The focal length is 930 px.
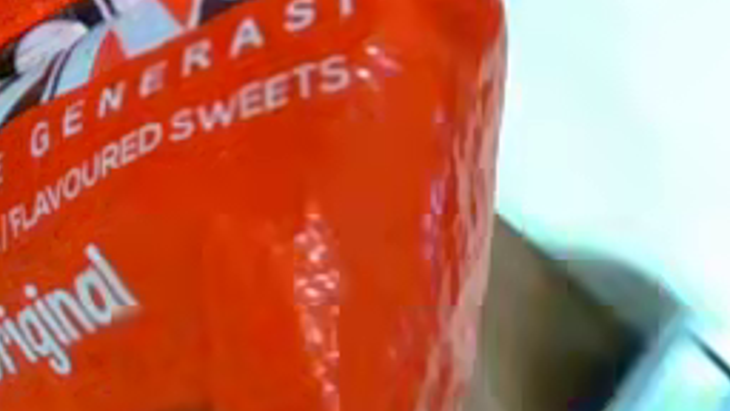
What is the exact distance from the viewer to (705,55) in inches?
19.11

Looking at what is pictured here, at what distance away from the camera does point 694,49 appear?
19.19 inches

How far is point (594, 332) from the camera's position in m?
0.678

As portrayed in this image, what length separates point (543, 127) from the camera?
0.578 m

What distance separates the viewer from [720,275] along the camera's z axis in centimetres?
62.3

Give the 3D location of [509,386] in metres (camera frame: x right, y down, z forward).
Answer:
(0.095, 0.122, 0.621)

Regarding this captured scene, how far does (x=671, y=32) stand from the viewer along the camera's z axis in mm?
483

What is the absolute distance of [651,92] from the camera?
1.711 feet

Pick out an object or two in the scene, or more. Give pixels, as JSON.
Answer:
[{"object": "red candy bag", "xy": [152, 186]}]

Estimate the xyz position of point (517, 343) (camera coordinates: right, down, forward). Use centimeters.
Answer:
(10.2, 9.5, 63.3)

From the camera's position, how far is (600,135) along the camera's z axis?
1.855 feet
